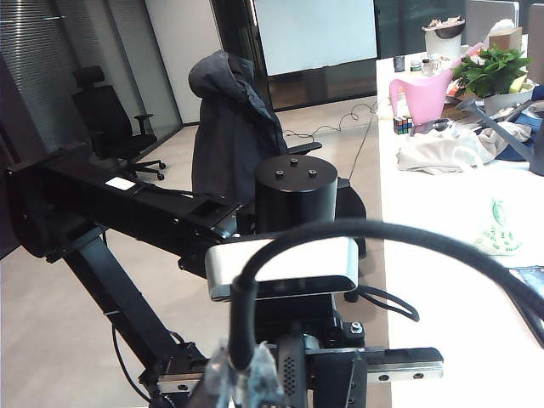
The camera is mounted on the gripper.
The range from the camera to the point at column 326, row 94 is 5.16 metres.
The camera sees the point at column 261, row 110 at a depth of 1.49 metres.
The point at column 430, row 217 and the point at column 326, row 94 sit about 4.45 metres from each other.
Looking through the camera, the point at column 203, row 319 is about 1.92 metres away.
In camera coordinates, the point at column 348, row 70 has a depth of 4.95 metres.
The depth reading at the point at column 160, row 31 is 5.07 metres.
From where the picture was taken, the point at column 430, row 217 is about 0.97 metres away.
